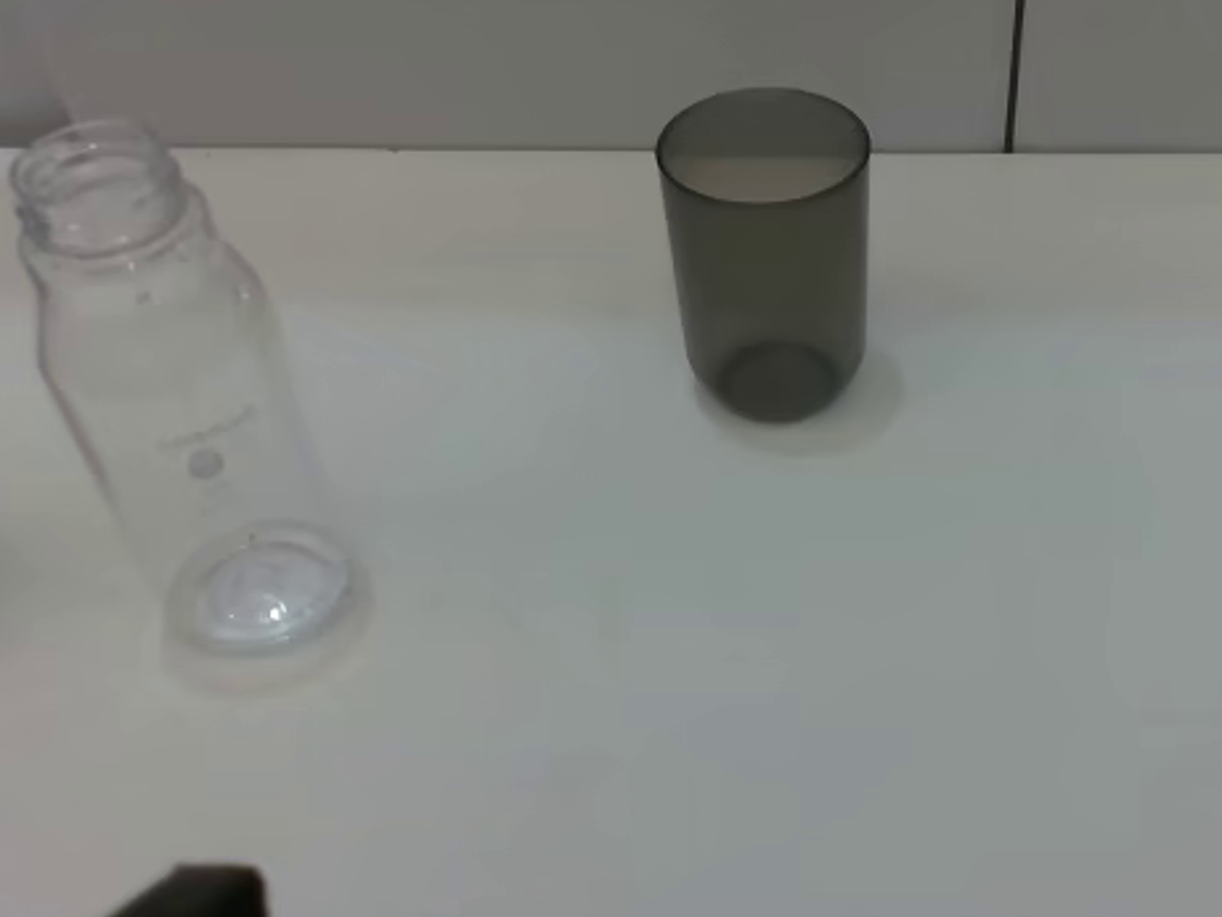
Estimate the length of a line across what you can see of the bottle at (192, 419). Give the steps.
Real size ≈ 17.3 cm
Opposite edges: (59, 131), (309, 672)
Apparent size = √((309 − 59)² + (672 − 131)²) = 596 px
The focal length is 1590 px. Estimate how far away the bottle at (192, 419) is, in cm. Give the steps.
Distance = focal length × real size / apparent size = 1590 × 17.3 / 596 = 46.2 cm
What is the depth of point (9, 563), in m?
0.537
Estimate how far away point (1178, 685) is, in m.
0.455
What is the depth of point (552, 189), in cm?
66.0
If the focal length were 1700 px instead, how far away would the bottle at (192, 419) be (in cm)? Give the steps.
Distance = focal length × real size / apparent size = 1700 × 17.3 / 596 = 49.3 cm
